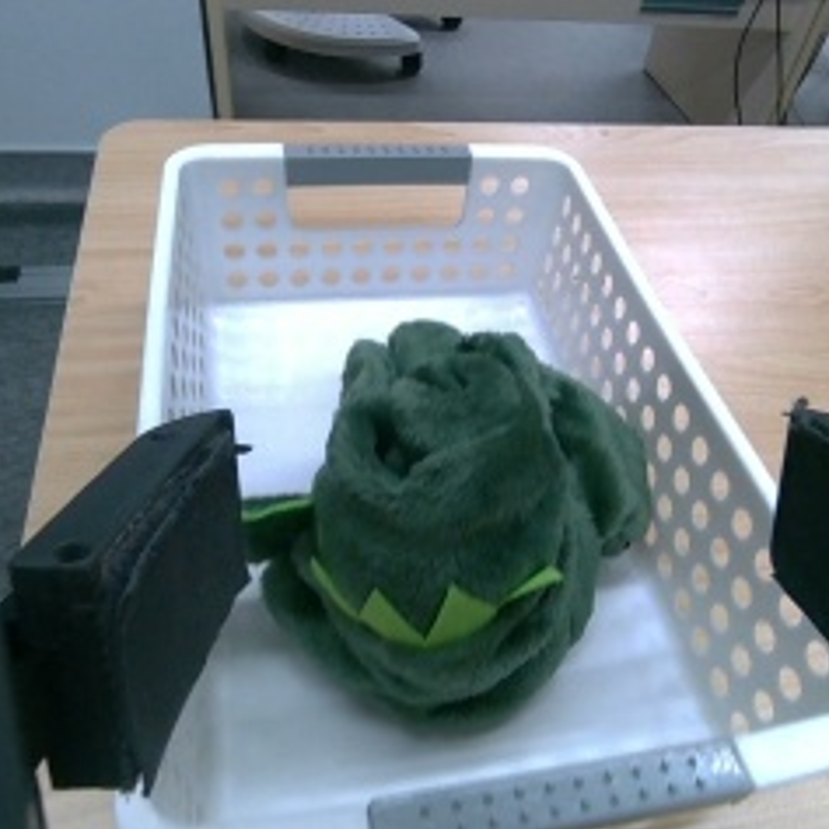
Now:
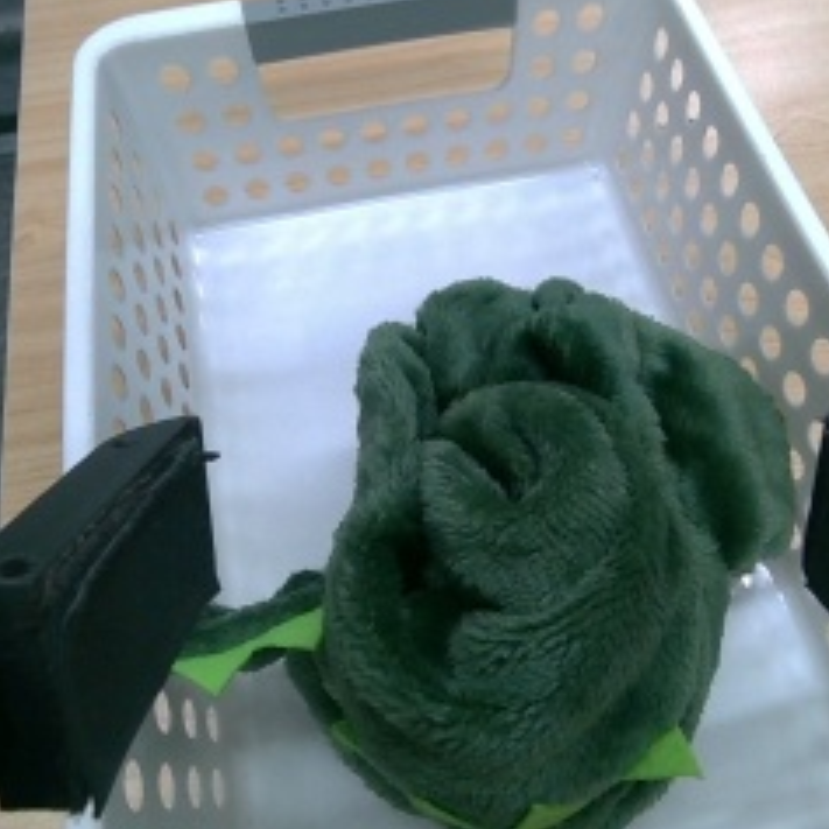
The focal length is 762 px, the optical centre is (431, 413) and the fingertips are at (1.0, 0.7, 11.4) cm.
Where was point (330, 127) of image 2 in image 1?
[330, 239]
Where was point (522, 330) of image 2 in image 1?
[460, 342]
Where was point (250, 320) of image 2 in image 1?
[252, 369]
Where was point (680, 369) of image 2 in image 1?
[568, 397]
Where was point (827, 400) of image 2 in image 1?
[684, 451]
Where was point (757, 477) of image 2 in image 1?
[619, 467]
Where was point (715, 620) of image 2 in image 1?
[585, 569]
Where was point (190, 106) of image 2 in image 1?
[234, 210]
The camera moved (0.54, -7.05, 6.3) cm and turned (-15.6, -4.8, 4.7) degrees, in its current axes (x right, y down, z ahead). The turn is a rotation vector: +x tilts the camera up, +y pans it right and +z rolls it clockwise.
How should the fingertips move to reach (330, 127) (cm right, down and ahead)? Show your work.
Same point in image 1: (330, 239)
Lens distortion: small
Corrected for the turn = (330, 239) rotated by (15.6, 4.8, -4.7) degrees = (363, 10)
Parallax in y = 10 − 127 = -117 px
Pixels from centre = 10 − 413 = -403 px
Depth = (focal length × move down − pixels from centre × move ahead) ÷ parallax = (762 × (-7.05) − (-403) × 6.3) ÷ (-117) = (-5372.1 − (-2538.9)) ÷ (-117) = -2833.2 ÷ (-117) = 24.2 cm
Right of the camera = (x − centre x) × depth ÷ focal length = (330 − 431) × 24.2 ÷ 762 = -3.2 cm
Down from the camera = (y − centre y) × depth ÷ focal length = (127 − 413) × 24.2 ÷ 762 = -9.1 cm
Offset = (right, down, depth) − fingertips = (-3.2, -9.1, 24.2) − (1.0, 0.7, 11.4) = (-4.2, -9.8, 12.8) cm
Would the fingertips close on that exact spot? no
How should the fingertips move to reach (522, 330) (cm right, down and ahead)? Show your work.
Same point in image 1: (460, 342)
Lens distortion: small
Corrected for the turn = (460, 342) rotated by (15.6, 4.8, -4.7) degrees = (513, 115)
Parallax in y = 115 − 330 = -215 px
Pixels from centre = 115 − 413 = -298 px
Depth = (focal length × move down − pixels from centre × move ahead) ÷ parallax = (762 × (-7.05) − (-298) × 6.3) ÷ (-215) = (-5372.1 − (-1877.4)) ÷ (-215) = -3494.7 ÷ (-215) = 16.3 cm
Right of the camera = (x − centre x) × depth ÷ focal length = (522 − 431) × 16.3 ÷ 762 = 1.9 cm
Down from the camera = (y − centre y) × depth ÷ focal length = (330 − 413) × 16.3 ÷ 762 = -1.8 cm
Offset = (right, down, depth) − fingertips = (1.9, -1.8, 16.3) − (1.0, 0.7, 11.4) = (0.9, -2.5, 4.9) cm
Would the fingertips close on that exact spot? no
